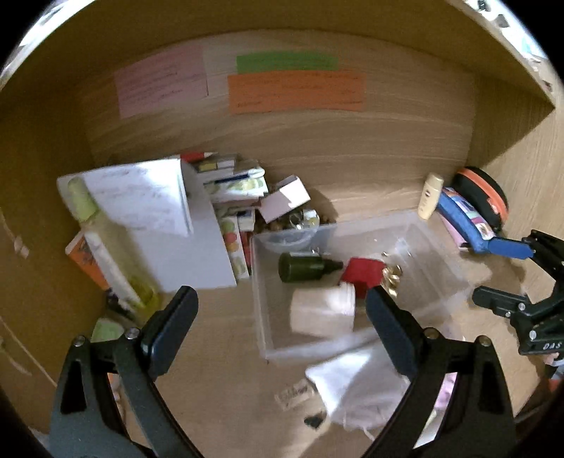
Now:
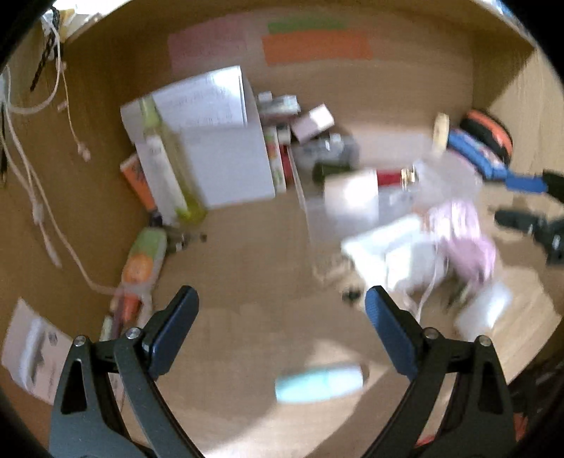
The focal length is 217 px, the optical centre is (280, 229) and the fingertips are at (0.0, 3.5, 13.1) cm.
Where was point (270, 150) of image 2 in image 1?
[228, 240]
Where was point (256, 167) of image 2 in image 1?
[212, 257]
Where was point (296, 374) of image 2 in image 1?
out of view
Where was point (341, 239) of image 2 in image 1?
[306, 366]
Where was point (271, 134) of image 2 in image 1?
[230, 222]
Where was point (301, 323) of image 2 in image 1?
[265, 444]
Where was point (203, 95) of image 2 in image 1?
[138, 191]
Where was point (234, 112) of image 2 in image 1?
[175, 217]
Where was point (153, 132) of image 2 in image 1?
[91, 227]
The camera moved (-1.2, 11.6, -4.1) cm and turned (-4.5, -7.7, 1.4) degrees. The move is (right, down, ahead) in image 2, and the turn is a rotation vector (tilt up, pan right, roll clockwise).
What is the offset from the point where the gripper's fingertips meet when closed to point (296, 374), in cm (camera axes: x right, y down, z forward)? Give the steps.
Match in image 1: out of view, so can't triangulate
Estimated depth ≈ 15.9 cm
Right of the camera ≈ 1.3 cm
Down from the camera ≈ 12.7 cm
Offset = (right, down, depth) − fingertips = (1.3, 12.7, 15.9) − (0.0, 3.5, 13.1) = (1.3, 9.2, 2.8) cm
Would closing now pinch that exact spot? no
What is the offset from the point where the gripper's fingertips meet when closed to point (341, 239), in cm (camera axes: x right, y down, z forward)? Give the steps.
Match in image 1: (306, 366)
Lens distortion: too large to triangulate
Estimated depth ≈ 24.3 cm
Right of the camera ≈ 7.0 cm
Down from the camera ≈ 1.1 cm
Offset = (right, down, depth) − fingertips = (7.0, 1.1, 24.3) − (0.0, 3.5, 13.1) = (7.0, -2.4, 11.2) cm
Would closing now pinch that exact spot? no
